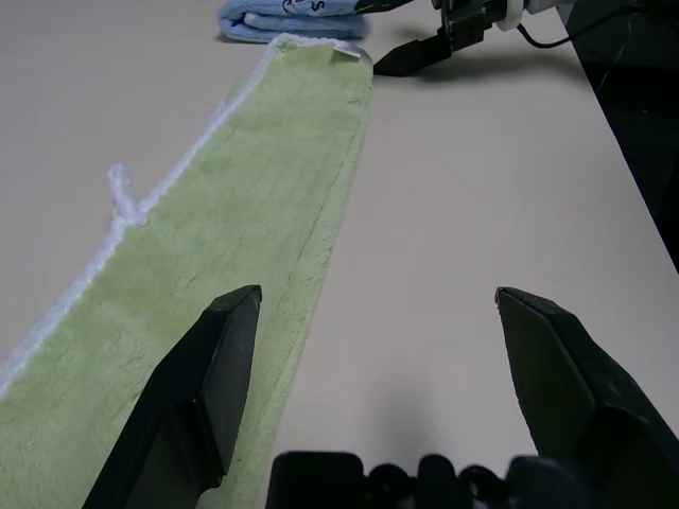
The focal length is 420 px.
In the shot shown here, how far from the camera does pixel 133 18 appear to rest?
0.535 meters

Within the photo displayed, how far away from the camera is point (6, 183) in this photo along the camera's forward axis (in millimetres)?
296

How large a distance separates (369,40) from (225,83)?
0.604 feet

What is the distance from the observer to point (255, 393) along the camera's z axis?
7.37 inches

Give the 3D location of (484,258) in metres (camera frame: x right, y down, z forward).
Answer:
(0.087, 0.000, 0.249)

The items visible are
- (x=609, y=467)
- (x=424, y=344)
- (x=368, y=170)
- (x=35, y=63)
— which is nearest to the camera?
(x=609, y=467)

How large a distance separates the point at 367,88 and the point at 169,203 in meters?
0.222

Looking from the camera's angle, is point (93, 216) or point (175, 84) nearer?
point (93, 216)

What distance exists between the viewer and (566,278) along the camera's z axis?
0.239 metres

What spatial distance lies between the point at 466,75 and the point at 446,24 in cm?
6.3

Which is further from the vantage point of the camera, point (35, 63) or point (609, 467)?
point (35, 63)

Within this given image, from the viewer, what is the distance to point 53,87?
1.309 ft

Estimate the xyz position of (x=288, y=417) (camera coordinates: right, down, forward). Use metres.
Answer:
(-0.022, 0.070, 0.184)

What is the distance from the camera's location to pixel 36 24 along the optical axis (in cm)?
51.6

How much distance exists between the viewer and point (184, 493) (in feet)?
0.247

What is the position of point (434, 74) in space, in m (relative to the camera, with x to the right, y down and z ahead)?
(0.097, -0.186, 0.419)

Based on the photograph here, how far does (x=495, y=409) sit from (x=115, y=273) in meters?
0.211

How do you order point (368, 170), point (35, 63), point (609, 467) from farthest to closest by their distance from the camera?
1. point (35, 63)
2. point (368, 170)
3. point (609, 467)

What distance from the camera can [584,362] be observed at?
0.262ft

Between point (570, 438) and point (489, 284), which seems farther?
point (489, 284)

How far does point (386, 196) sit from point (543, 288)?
0.115m

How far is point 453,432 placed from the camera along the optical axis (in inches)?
7.09

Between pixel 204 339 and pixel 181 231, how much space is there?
183mm
